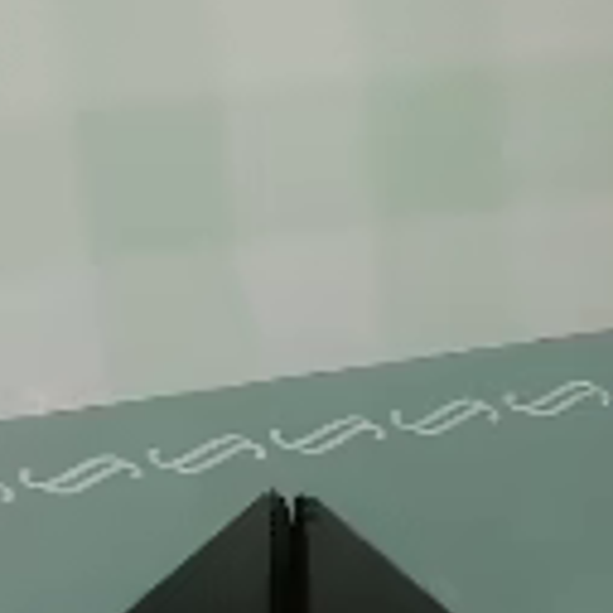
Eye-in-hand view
> I'd like the distance from the camera to the point at (209, 31). Measure in inches. Roughly is fine. Leave out the unit.
12
> Between the point at (576, 94) and the point at (528, 325), how far is it? Measure in inches. Roughly is fine. Leave out the unit.
3
> How far is it from the point at (209, 31) over to the point at (195, 359)? Measure in inches. Roughly is fine. Leave out the unit.
3
